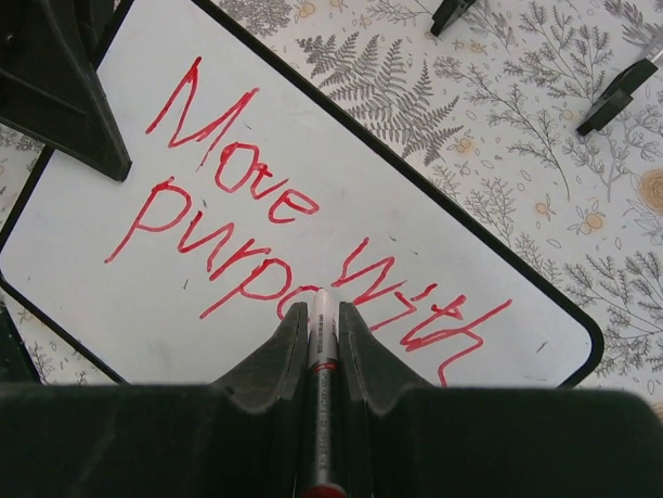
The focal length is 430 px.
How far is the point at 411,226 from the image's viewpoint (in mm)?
209

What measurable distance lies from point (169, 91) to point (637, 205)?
1.147ft

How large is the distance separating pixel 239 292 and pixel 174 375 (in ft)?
0.23

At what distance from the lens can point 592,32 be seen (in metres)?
0.38

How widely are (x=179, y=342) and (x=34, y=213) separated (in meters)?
0.11

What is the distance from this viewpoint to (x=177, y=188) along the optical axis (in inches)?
8.87

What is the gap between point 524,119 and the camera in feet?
1.16

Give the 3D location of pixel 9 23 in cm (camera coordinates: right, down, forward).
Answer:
(-15.3, -10.7, 20.2)

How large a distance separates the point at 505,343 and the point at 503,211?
14.8cm

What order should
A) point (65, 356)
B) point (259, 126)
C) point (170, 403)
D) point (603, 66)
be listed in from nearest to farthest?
point (170, 403)
point (259, 126)
point (65, 356)
point (603, 66)

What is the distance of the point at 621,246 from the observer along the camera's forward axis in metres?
0.33

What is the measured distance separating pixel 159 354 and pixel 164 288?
4.1cm

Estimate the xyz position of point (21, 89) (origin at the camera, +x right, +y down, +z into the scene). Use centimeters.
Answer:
(-15.8, -8.1, 21.5)

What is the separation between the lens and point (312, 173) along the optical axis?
0.21 meters

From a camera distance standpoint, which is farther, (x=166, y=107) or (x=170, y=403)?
(x=166, y=107)

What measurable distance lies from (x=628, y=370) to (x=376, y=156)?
252 mm

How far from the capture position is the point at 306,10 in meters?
0.37

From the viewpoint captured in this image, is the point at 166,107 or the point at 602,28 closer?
the point at 166,107

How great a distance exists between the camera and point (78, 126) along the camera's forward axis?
0.22 m

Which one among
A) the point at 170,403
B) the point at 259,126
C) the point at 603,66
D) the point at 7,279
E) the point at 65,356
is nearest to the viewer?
the point at 170,403

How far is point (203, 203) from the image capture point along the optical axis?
0.22m

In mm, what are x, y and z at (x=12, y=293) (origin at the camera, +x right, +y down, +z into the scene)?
(-195, 27, 256)
